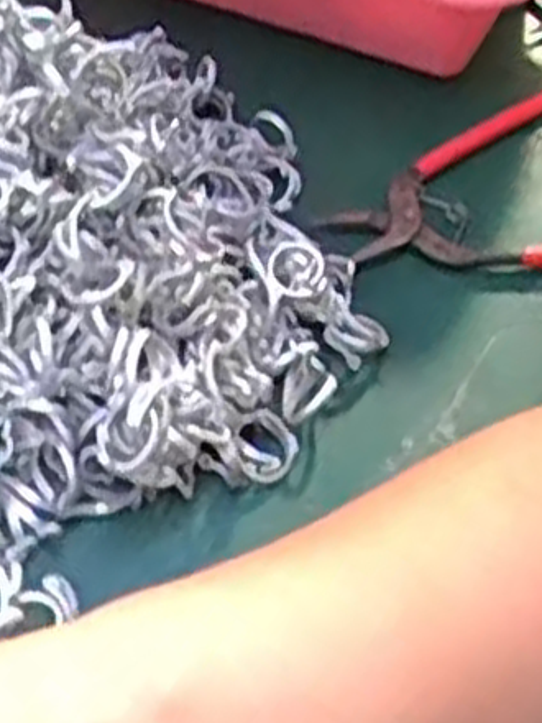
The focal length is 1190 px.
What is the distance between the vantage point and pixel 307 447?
0.41 meters

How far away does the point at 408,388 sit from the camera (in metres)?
0.43

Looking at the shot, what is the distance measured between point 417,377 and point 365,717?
0.18 meters

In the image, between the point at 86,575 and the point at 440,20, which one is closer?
the point at 86,575

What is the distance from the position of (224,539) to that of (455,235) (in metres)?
0.16

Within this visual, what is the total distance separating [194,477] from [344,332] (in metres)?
0.08

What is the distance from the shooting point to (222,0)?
0.53m

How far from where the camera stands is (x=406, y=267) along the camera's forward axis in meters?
0.46

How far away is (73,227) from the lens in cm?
38.7

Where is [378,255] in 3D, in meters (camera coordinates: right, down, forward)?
(0.041, -0.041, 0.463)

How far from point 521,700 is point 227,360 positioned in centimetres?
16.0

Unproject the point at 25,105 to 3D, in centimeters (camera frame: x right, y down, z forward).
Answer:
(-8.6, -8.9, 40.7)

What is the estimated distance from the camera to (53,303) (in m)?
0.39

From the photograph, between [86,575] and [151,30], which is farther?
[151,30]

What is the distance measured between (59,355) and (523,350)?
0.558 feet

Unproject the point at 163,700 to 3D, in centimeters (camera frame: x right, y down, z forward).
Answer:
(-2.3, 7.0, 25.4)

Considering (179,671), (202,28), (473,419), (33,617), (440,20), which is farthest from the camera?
(202,28)

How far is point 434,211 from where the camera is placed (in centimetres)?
47.9

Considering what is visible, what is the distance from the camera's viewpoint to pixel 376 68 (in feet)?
1.75

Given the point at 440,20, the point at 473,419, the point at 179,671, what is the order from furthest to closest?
the point at 440,20 → the point at 473,419 → the point at 179,671

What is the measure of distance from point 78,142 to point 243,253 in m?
0.07

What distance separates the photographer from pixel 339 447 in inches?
16.36

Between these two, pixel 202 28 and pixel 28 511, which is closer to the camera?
pixel 28 511
